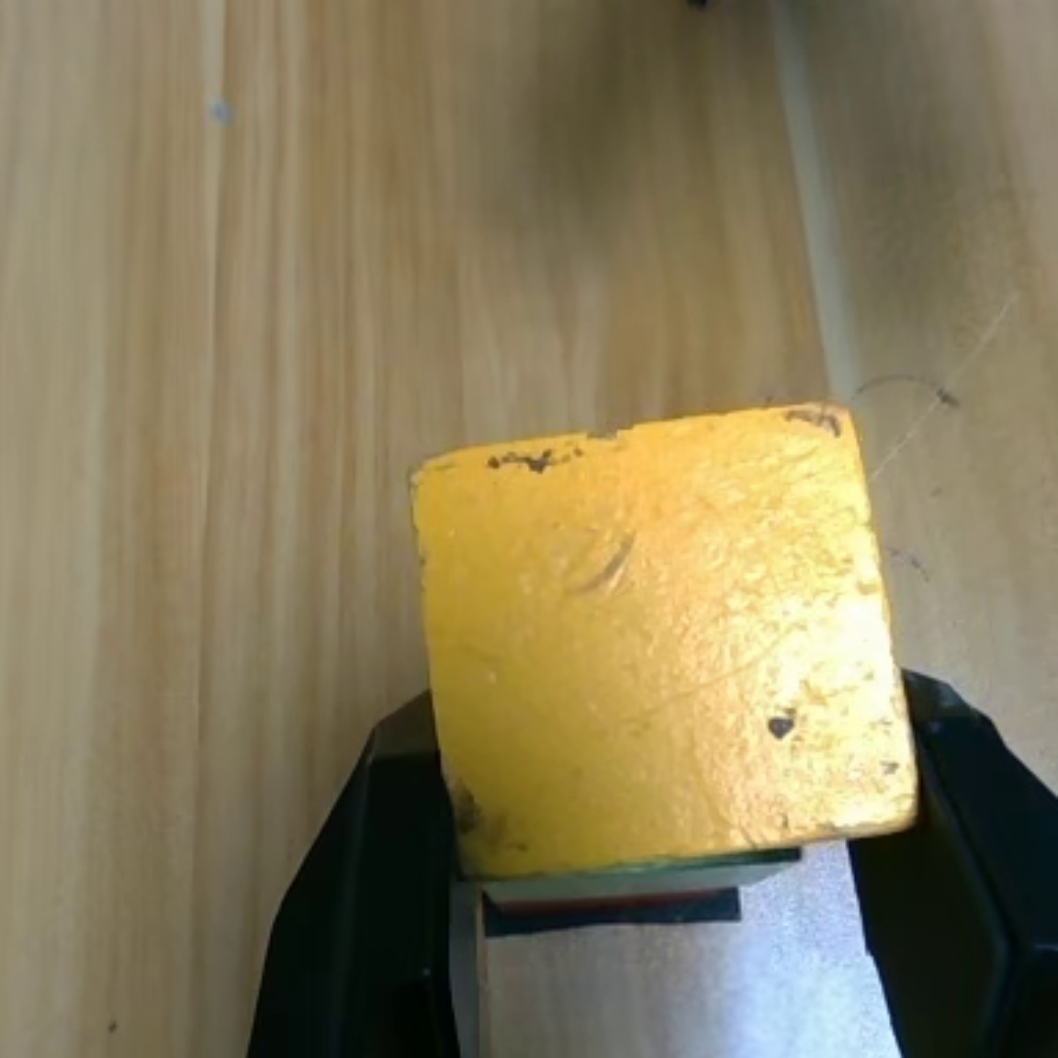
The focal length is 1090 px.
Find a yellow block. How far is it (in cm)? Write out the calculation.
Location: (662, 668)
Edges: (429, 673), (885, 612)
Size in the image = sqrt((885 - 429)^2 + (673 - 612)^2) = 460 px
Physical size ≈ 4.4 cm
Distance = focal length * physical size / size in the image = 1090 * 4.4 / 460 = 10.4 cm
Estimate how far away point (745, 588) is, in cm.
10.4
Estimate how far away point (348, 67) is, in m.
0.273
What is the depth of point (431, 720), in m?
0.116
